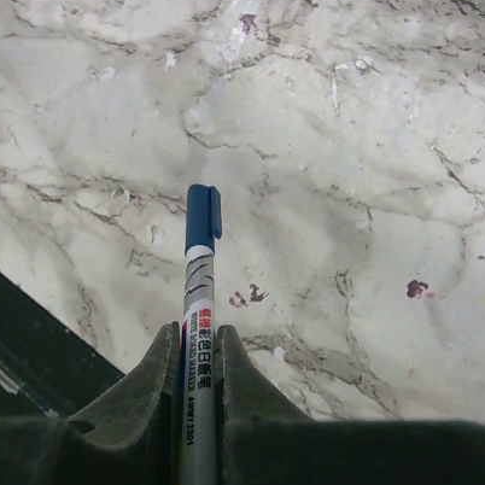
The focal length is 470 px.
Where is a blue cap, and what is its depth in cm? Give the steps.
Pixel: (203, 204)
Edges: (187, 218), (220, 218)
Span in pixels = 220 - 187 = 33 px
Real span ~ 1.3 cm
Distance from the camera = focal length * real span / span in pixels = 470 * 1.3 / 33 = 18.5 cm
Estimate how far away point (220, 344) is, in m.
0.13
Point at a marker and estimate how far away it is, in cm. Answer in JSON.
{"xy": [198, 477], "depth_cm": 9.4}
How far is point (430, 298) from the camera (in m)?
0.21
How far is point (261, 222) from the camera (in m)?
0.24
